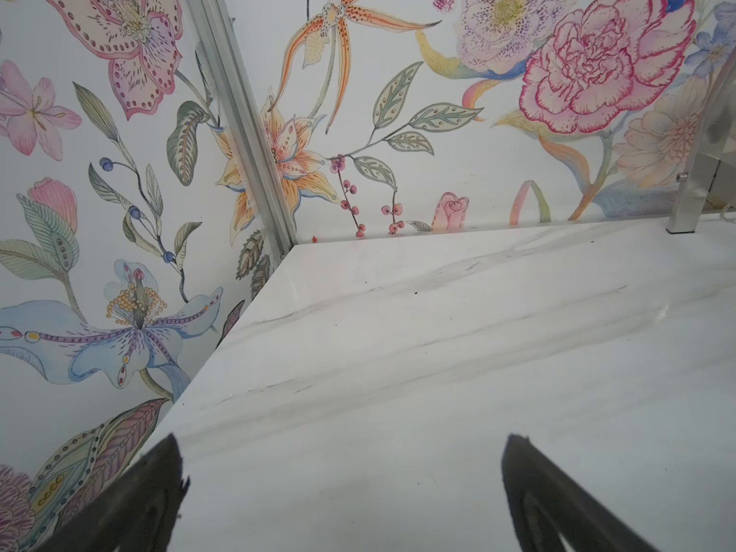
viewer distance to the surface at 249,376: 30.7 cm.
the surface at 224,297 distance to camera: 44.4 cm.
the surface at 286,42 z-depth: 42.5 cm.
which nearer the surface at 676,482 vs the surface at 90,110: The surface at 676,482.
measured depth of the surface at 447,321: 32.2 cm.
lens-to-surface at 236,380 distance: 30.5 cm.
